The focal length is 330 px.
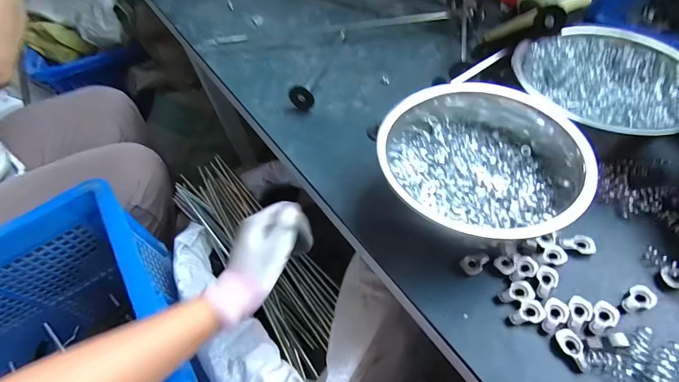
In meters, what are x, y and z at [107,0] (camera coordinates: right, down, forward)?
(-0.560, -0.461, 0.800)

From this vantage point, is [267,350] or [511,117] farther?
[267,350]

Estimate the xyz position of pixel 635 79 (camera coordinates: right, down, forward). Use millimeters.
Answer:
(325, -123, 363)

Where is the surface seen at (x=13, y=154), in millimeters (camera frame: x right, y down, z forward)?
(-570, -64, 579)

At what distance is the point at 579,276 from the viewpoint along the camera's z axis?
0.981 feet

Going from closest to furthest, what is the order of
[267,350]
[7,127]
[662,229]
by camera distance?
[662,229] < [267,350] < [7,127]

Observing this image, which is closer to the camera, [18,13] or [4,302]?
[18,13]

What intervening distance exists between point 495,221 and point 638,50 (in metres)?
0.285

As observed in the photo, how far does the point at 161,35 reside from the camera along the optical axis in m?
0.832

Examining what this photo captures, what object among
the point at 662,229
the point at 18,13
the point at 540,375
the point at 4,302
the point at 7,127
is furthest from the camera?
the point at 7,127

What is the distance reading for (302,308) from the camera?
20.58 inches

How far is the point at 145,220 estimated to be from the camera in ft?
2.048

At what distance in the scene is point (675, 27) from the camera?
0.450 meters

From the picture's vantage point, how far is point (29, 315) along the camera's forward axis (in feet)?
1.880

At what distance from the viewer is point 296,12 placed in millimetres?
615

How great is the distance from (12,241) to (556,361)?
2.205 ft

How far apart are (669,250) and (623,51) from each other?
0.230 metres

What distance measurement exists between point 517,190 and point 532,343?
0.441 ft

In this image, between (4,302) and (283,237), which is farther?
(4,302)

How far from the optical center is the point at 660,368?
24.5 centimetres

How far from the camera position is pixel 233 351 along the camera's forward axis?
1.366 feet

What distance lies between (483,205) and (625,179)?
17.0cm

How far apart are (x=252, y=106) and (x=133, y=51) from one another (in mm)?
664
